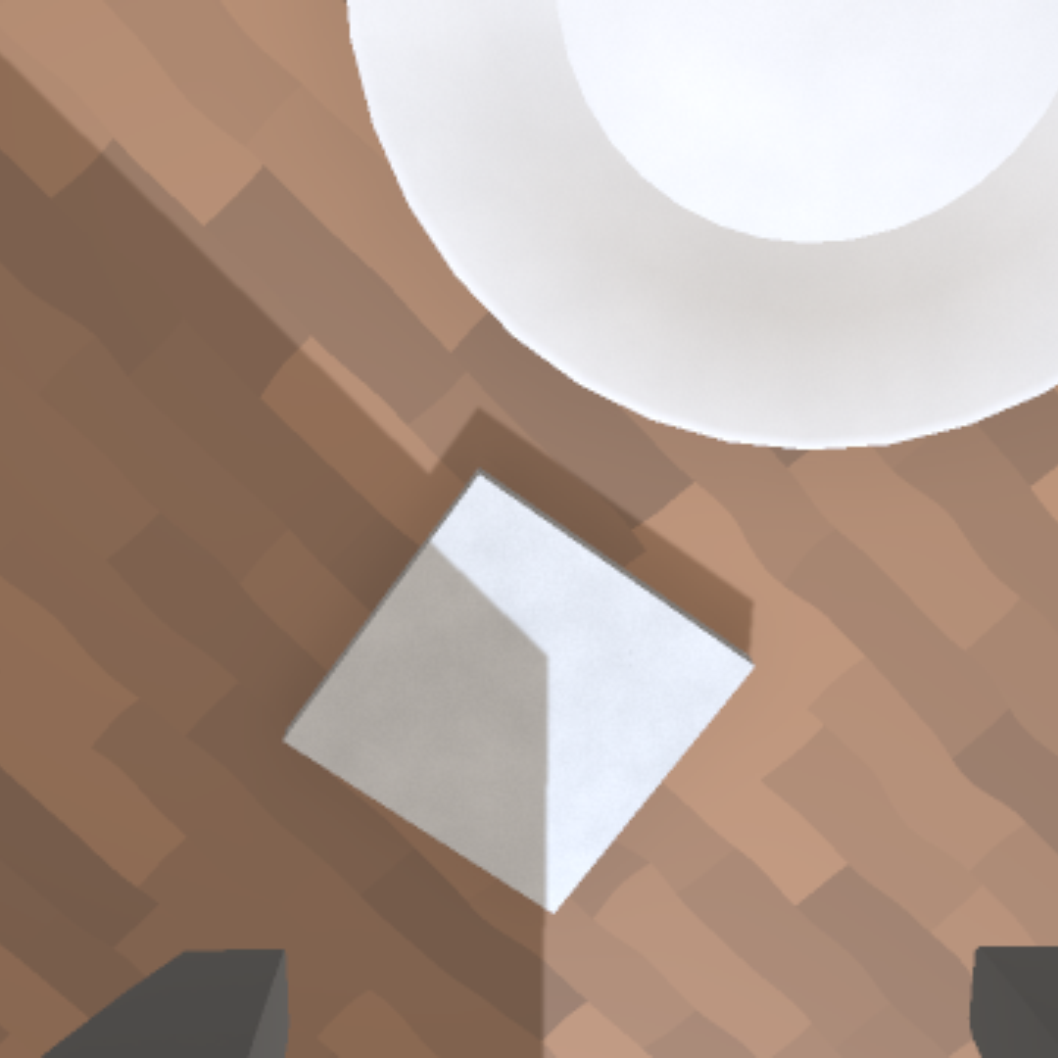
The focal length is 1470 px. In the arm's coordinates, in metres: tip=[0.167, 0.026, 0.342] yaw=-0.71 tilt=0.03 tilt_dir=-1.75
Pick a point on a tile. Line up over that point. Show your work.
Tile: pixel (518, 695)
Going straight down, the gripper lands at: (515, 379)
Gap right in the picture ≈ 0.000 m
Gap up in the picture ≈ -0.079 m
Picture right, in the arm's axes = (cos(yaw), sin(yaw)) = (cos(-0.71), sin(-0.71)) = (0.758, -0.652)
Picture up, in the arm's axes = (-sin(yaw), cos(yaw)) = (0.652, 0.758)
Move = gap right · picture right + gap up · picture up = 0.000 · (0.758, -0.652) + (-0.079) · (0.652, 0.758) = (-0.052, -0.060) m
Target = tip + move = (0.167, 0.026) + (-0.052, -0.060) = (0.115, -0.034) m
Length of the move = √((-0.052)² + (-0.060)²) = 0.079 m
Lined up before moving (within 0.02 m)? 0.079 ≥ 0.02, so no
